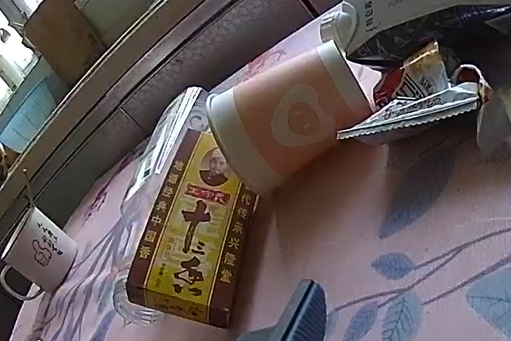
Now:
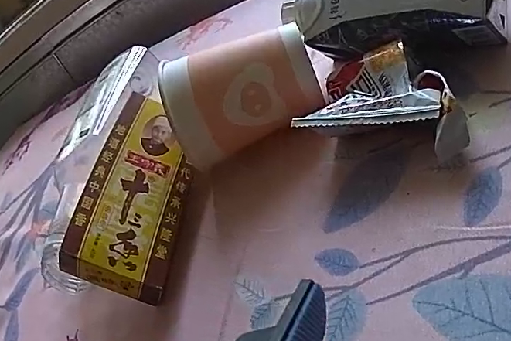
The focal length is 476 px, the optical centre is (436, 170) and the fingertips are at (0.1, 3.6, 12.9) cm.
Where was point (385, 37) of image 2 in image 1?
[422, 40]
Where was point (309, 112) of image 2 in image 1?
[355, 123]
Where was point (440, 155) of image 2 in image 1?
[483, 147]
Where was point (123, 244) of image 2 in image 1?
[187, 272]
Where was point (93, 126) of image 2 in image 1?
[154, 166]
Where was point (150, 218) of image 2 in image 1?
[213, 244]
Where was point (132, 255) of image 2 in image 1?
[197, 281]
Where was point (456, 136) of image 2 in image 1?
[497, 125]
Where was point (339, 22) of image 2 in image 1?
[376, 33]
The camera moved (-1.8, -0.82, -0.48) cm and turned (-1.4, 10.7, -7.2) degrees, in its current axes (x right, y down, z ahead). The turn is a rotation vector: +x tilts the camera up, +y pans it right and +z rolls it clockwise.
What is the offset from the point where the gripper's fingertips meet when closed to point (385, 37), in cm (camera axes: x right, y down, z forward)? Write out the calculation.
In image 1: (422, 40)
Lens distortion: small
With the camera's turn undone = (422, 40) rotated by (1.4, -10.7, 7.2) degrees = (349, 18)
Disparity in x = 349 − 385 = -36 px
Pixels from centre = 349 − 436 = -87 px
Depth = (focal length × move right − pixels from centre × move ahead) ÷ disparity = (476 × (-1.8) − (-87) × (-0.48)) ÷ (-36) = (-856.8 − 41.76) ÷ (-36) = -898.56 ÷ (-36) = 25.0 cm
Right of the camera ≈ -2.8 cm
Down from the camera ≈ -7.2 cm
From the fingertips = (right, down, depth) − fingertips = (-2.8, -7.2, 25.0) − (0.1, 3.6, 12.9) = (-2.9, -10.8, 12.1) cm
Would closing now pinch that exact spot? no
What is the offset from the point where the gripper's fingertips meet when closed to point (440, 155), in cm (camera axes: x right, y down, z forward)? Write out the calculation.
In image 1: (483, 147)
Lens distortion: small
With the camera's turn undone = (483, 147) rotated by (1.4, -10.7, 7.2) degrees = (397, 136)
Disparity in x = 397 − 440 = -43 px
Pixels from centre = 397 − 436 = -39 px
Depth = (focal length × move right − pixels from centre × move ahead) ÷ disparity = (476 × (-1.8) − (-39) × (-0.48)) ÷ (-43) = (-856.8 − 18.72) ÷ (-43) = -875.52 ÷ (-43) = 20.4 cm
Right of the camera = (x − centre x) × depth ÷ focal length = (440 − 436) × 20.4 ÷ 476 = 0.2 cm
Down from the camera = (y − centre y) × depth ÷ focal length = (155 − 170) × 20.4 ÷ 476 = -0.6 cm
From the fingertips = (right, down, depth) − fingertips = (0.2, -0.6, 20.4) − (0.1, 3.6, 12.9) = (0.1, -4.2, 7.5) cm
Would closing now pinch that exact spot? no
